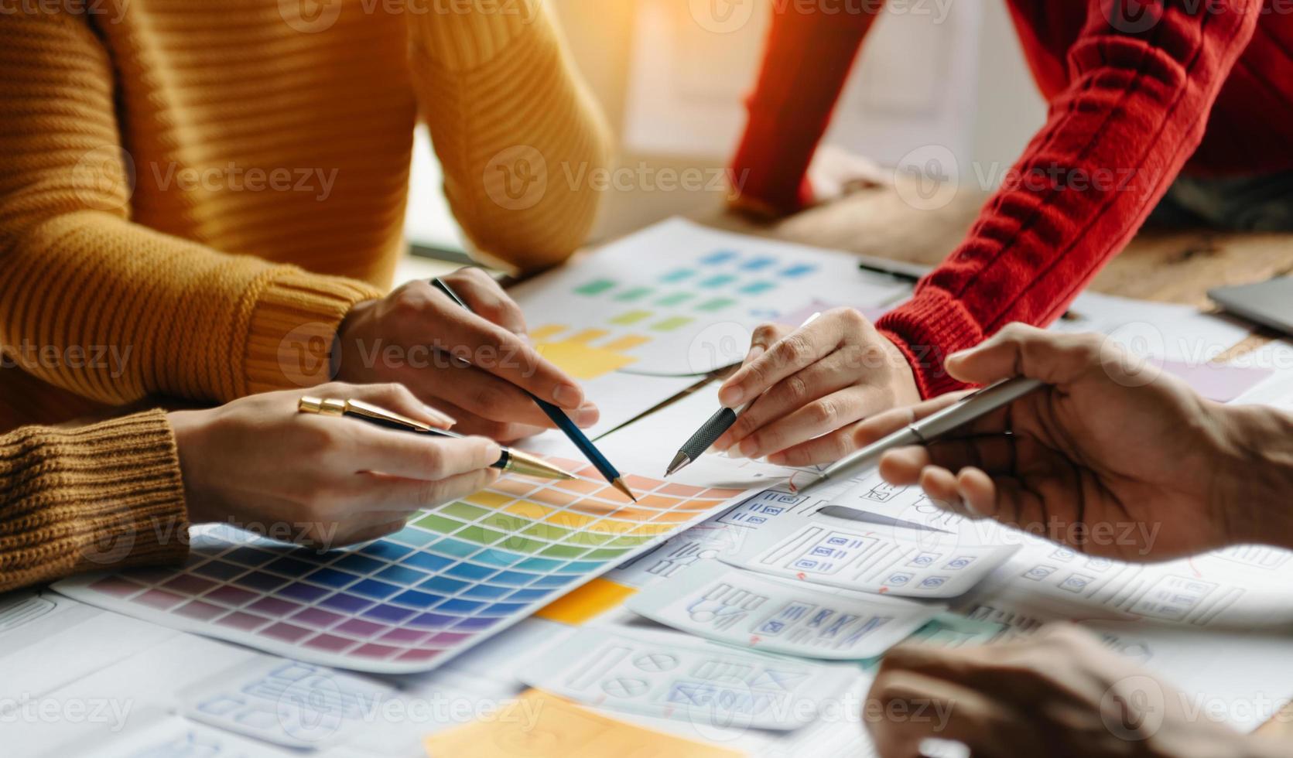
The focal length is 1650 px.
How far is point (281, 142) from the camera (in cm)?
115.6
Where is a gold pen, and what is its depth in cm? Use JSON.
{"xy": [420, 428], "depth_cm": 78.9}
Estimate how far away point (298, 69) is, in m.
1.140
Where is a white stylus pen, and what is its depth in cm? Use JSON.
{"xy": [928, 428], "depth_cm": 76.9}
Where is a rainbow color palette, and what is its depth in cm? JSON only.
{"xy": [406, 572], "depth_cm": 77.7}
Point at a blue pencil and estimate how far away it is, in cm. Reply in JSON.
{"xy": [560, 417], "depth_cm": 89.6}
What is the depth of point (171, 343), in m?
0.933
